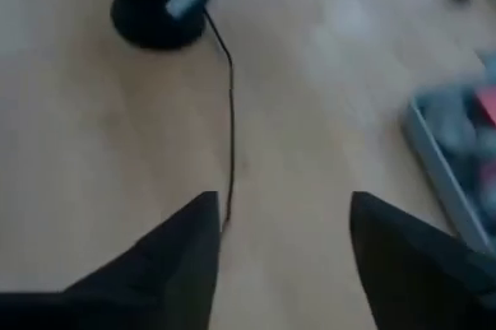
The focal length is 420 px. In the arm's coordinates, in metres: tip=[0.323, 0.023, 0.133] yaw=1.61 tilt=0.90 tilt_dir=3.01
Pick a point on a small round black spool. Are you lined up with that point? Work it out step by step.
Small round black spool: at (147, 26)
Going straight down, the gripper lands at: (215, 293)
Gap right in the picture ≈ -0.054 m
Gap up in the picture ≈ 0.161 m
Picture right, in the arm's axes = (cos(yaw), sin(yaw)) = (cos(1.61), sin(1.61)) = (-0.039, 0.999)
Picture up, in the arm's axes = (-sin(yaw), cos(yaw)) = (-0.999, -0.039)
Move = gap right × picture right + gap up × picture up = -0.054 × (-0.039, 0.999) + 0.161 × (-0.999, -0.039) = (-0.159, -0.060) m
Goal = tip + move = (0.323, 0.023) + (-0.159, -0.060) = (0.164, -0.037) m
Length of the move = √((-0.159)² + (-0.060)²) = 0.170 m
Lined up (within 0.02 m)? 0.170 ≥ 0.02, so no
